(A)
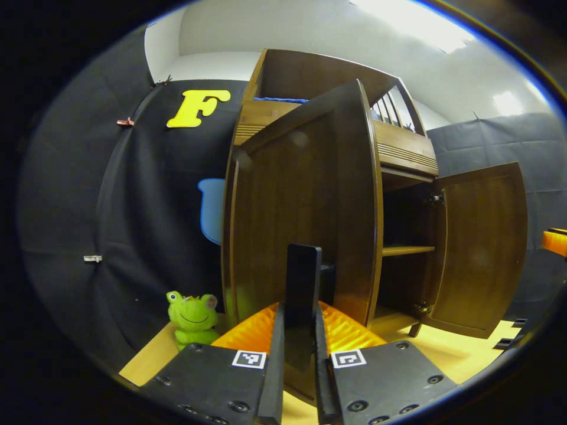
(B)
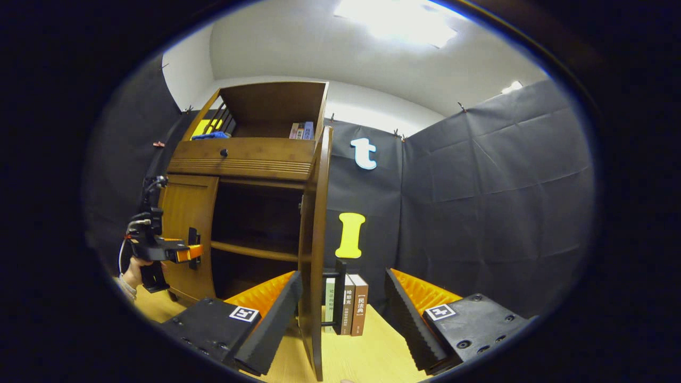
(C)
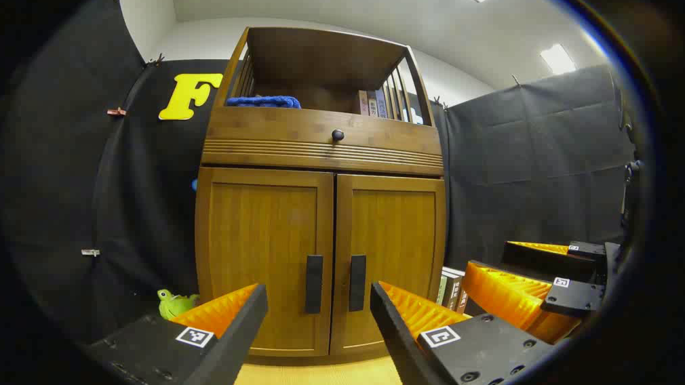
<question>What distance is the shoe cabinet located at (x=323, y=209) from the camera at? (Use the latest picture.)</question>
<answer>436 mm.</answer>
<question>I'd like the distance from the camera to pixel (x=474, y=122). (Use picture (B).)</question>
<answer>712 mm.</answer>
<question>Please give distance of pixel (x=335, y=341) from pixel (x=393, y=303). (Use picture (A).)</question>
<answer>669 mm.</answer>
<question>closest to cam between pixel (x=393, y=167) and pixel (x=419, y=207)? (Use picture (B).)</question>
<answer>Pixel (x=419, y=207).</answer>
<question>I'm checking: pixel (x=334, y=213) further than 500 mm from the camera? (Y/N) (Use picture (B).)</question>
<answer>Y.</answer>
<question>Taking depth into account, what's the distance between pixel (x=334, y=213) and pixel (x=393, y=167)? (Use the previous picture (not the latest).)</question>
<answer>623 mm.</answer>
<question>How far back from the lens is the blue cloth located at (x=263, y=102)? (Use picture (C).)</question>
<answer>478 mm.</answer>
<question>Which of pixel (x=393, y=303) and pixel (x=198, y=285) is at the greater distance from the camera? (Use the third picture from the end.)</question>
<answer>Pixel (x=198, y=285).</answer>
